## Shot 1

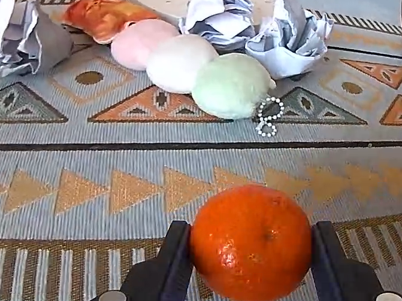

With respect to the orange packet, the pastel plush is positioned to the right in the frame.
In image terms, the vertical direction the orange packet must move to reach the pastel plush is down.
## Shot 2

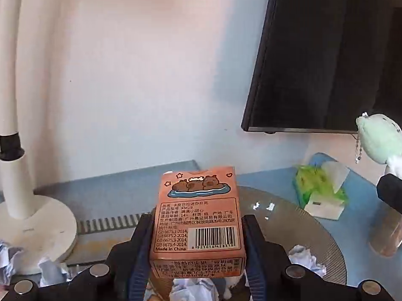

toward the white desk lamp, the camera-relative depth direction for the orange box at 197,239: farther
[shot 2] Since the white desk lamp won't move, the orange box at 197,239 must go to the left in the image to meet it.
